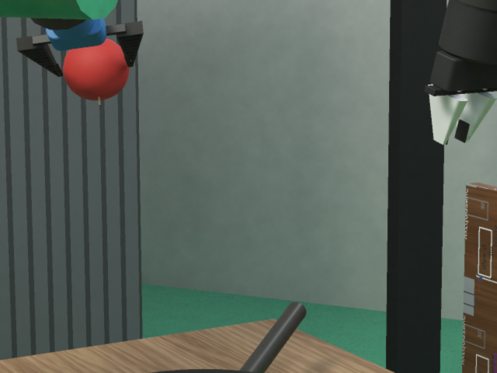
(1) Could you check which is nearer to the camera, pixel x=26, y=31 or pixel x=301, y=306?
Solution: pixel x=301, y=306
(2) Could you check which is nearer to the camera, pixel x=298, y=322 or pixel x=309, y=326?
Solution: pixel x=298, y=322
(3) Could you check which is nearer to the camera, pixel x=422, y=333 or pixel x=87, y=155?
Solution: pixel x=87, y=155
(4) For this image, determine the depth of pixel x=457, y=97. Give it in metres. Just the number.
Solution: 1.35
